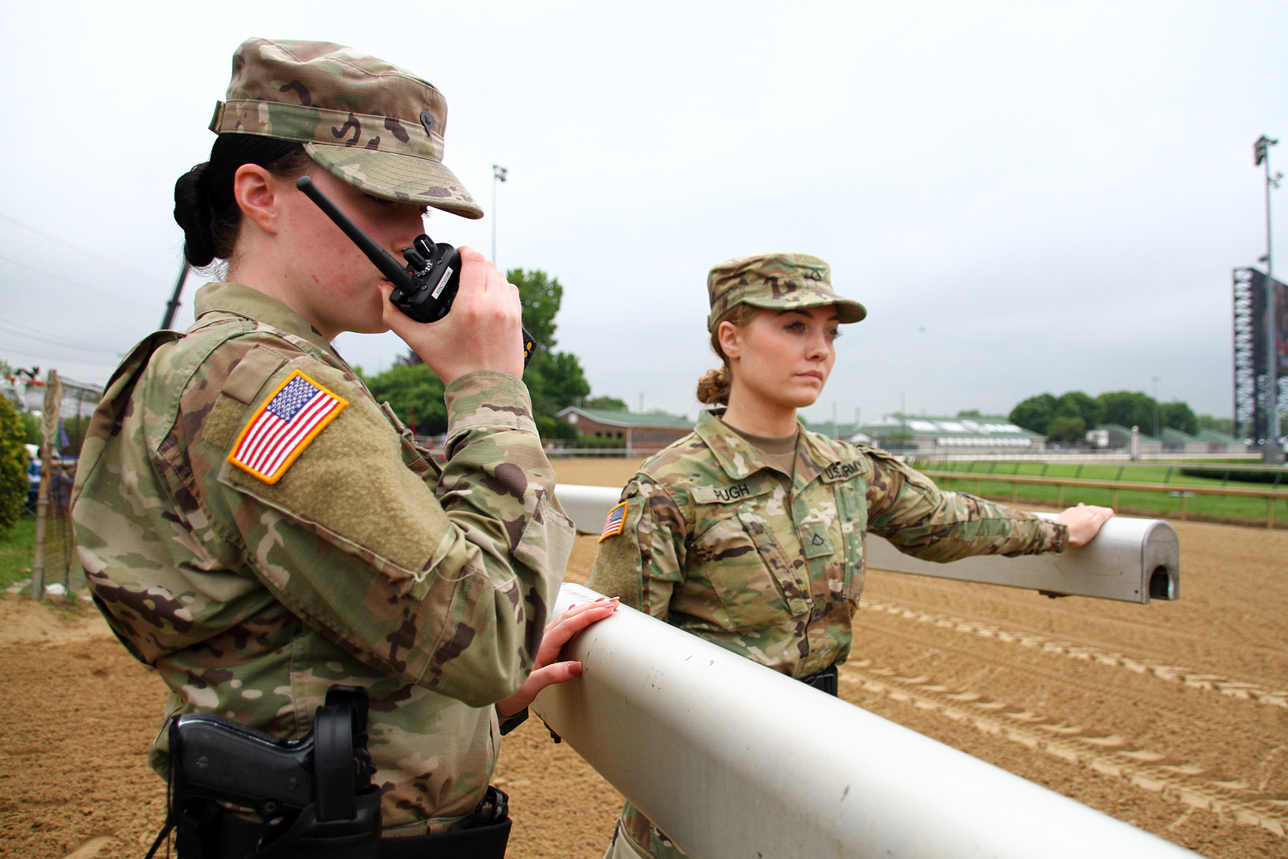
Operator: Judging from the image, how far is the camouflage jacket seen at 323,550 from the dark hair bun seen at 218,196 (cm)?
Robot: Roughly 42.4 centimetres.
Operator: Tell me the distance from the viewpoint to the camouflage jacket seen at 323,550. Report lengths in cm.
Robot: About 63.4 centimetres from the camera.
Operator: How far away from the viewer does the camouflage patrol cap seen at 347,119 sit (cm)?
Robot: That's 78.3 centimetres.
